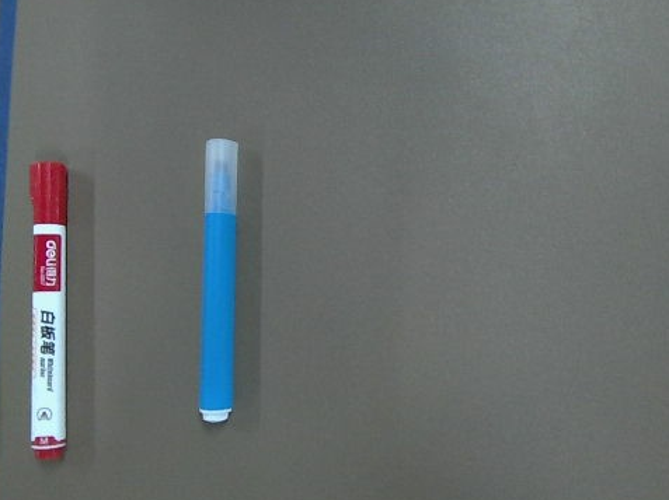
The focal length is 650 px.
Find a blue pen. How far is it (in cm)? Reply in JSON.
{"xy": [220, 178], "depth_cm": 30.7}
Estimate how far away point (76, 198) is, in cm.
32.8
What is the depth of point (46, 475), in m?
0.322
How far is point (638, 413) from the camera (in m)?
0.290
